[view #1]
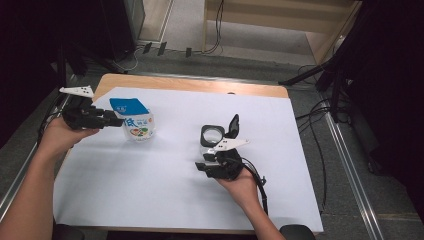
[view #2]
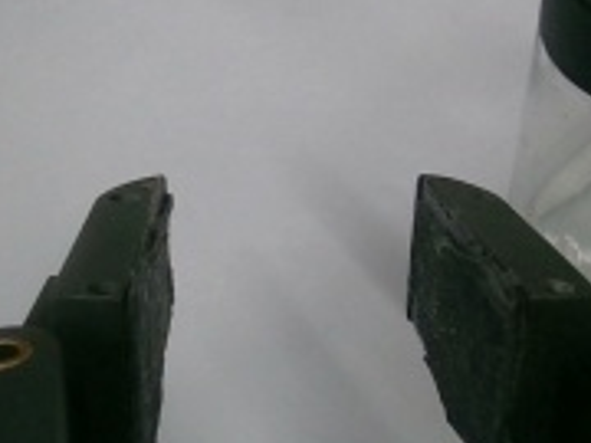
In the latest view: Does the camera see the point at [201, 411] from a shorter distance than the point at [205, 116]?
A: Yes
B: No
A
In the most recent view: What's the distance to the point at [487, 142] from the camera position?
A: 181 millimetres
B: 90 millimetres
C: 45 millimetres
A
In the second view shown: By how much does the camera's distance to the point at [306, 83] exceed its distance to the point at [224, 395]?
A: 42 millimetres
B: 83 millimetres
A
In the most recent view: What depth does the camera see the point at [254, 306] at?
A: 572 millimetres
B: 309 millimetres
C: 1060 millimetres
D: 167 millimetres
D
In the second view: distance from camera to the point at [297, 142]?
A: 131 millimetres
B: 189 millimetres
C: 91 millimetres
B
